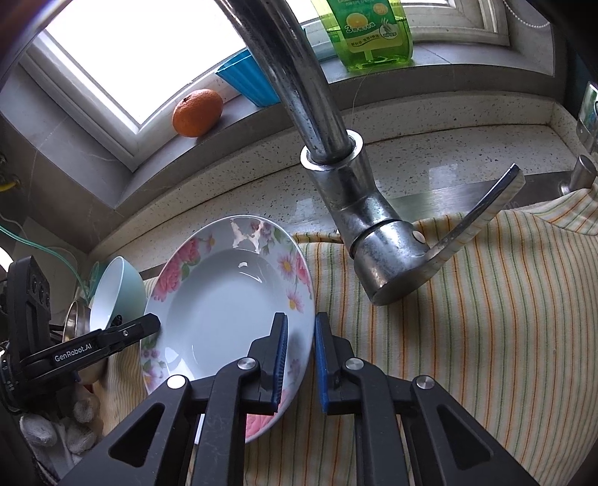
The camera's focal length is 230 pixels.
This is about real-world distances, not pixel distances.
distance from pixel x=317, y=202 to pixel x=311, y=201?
Around 0.3 inches.
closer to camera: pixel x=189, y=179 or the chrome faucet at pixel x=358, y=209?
The chrome faucet at pixel x=358, y=209 is closer to the camera.
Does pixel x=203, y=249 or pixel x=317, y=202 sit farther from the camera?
I'd go with pixel x=317, y=202.
